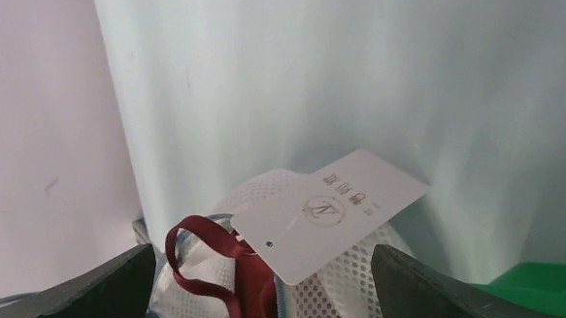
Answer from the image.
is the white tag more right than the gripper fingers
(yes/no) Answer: yes
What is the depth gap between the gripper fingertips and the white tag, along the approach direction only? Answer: around 1.8 cm
